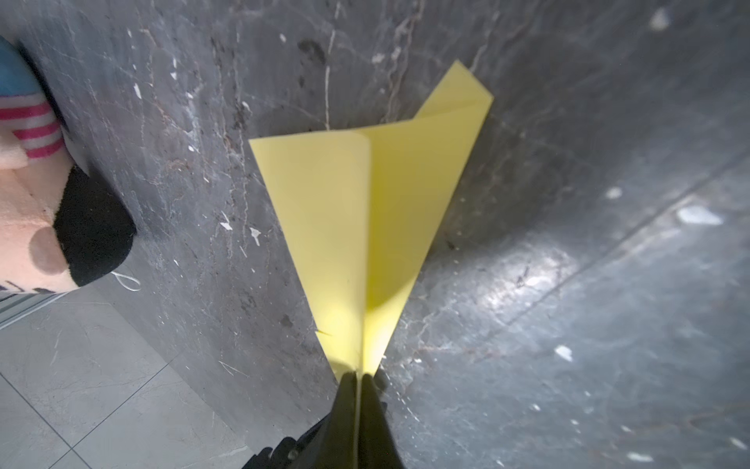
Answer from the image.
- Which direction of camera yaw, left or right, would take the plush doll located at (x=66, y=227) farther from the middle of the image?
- Right.
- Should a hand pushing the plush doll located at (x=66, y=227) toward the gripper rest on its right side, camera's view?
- No.
